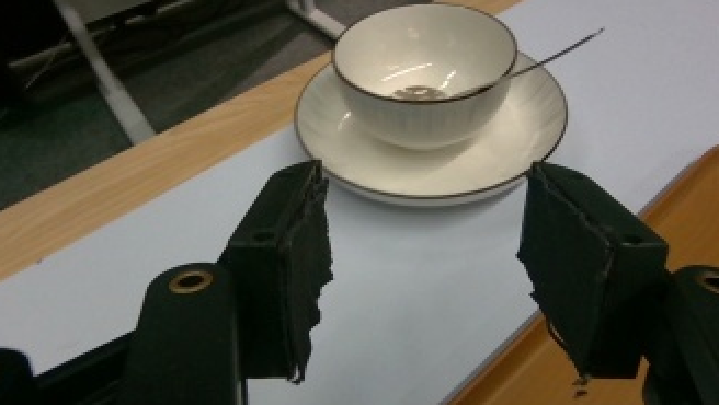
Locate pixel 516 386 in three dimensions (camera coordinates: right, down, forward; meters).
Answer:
(0.072, 0.084, 0.216)

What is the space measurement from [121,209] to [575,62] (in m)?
0.377

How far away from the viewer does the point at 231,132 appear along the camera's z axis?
407 mm

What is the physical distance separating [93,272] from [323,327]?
0.149m

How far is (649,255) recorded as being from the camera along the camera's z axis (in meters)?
0.070

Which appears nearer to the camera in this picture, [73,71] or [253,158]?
[253,158]

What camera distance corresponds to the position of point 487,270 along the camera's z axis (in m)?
0.264

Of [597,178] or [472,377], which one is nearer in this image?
[472,377]

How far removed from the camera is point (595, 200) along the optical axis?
0.083 metres

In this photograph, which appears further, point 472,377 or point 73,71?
point 73,71

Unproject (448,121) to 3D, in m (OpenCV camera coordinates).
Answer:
(0.050, -0.046, 0.267)

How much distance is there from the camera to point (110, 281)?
0.948ft

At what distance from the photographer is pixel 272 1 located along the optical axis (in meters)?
2.009

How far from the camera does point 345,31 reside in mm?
314

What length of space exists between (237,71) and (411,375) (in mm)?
1604

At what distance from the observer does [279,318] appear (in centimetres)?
7.8

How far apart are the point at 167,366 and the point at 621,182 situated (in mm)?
305

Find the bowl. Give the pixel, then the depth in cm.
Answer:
(424, 71), 33.7 cm
